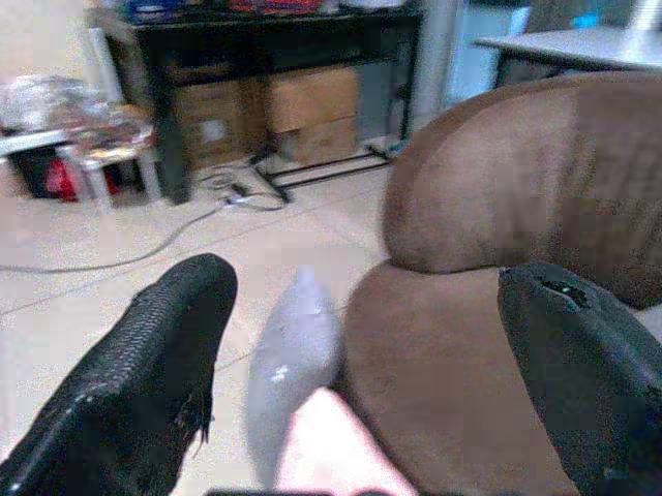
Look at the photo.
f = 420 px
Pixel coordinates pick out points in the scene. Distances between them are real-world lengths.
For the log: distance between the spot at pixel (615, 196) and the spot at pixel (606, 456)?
0.812 m
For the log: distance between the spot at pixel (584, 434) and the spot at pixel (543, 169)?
0.798 m
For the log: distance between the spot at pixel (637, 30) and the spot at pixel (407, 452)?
1.526 m
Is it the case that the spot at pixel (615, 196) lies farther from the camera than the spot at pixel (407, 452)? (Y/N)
Y
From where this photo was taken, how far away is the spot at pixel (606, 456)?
0.067 m
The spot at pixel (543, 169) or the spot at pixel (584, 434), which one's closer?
the spot at pixel (584, 434)
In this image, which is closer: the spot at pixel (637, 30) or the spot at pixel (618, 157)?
the spot at pixel (618, 157)
